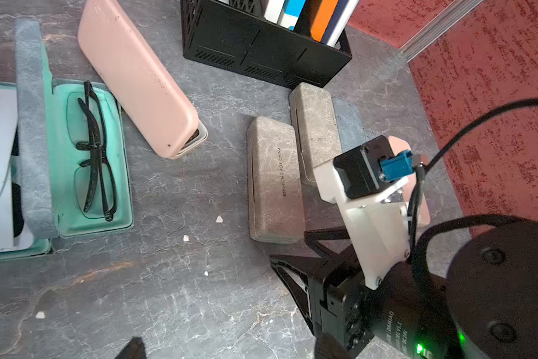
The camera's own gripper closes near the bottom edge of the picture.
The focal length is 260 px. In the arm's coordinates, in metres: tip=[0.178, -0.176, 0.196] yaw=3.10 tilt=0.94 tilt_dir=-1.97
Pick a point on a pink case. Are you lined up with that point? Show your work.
Pink case: pixel (138, 75)
Spot straight below the gripper: (148, 327)
Offset right in the picture ~ -0.046 m
Offset up in the picture ~ 0.222 m
Picture right, in the arm's axes = (cos(yaw), sin(yaw)) = (cos(3.10), sin(3.10)) = (-0.999, 0.042)
Picture up, in the arm's axes = (-sin(yaw), cos(yaw)) = (-0.042, -0.999)
Move = offset right * picture right + offset up * picture up = -0.046 * (-0.999, 0.042) + 0.222 * (-0.042, -0.999) = (0.037, -0.224) m
Goal = tip + move = (0.178, -0.176) + (0.037, -0.224) = (0.215, -0.400) m
Length of the move = sqrt(0.037**2 + (-0.224)**2) = 0.227 m
Lined up (within 0.02 m)? 0.227 >= 0.02, so no
